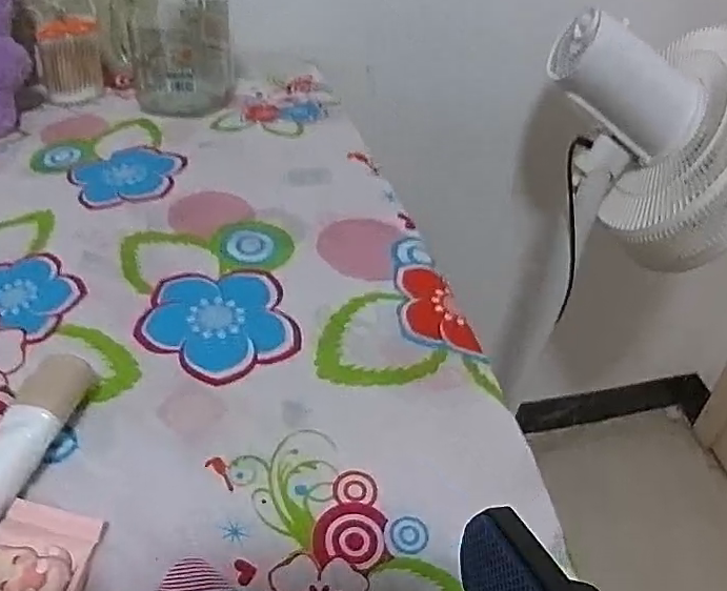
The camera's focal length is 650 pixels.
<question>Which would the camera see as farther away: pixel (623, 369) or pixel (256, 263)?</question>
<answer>pixel (623, 369)</answer>
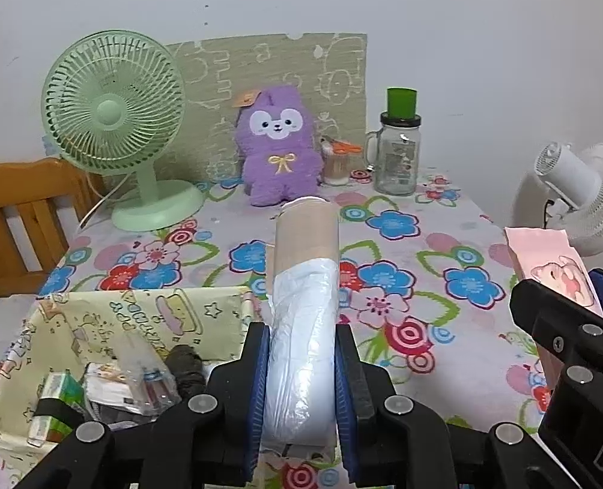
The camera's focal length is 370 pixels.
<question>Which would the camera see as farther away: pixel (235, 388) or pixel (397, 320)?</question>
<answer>pixel (397, 320)</answer>
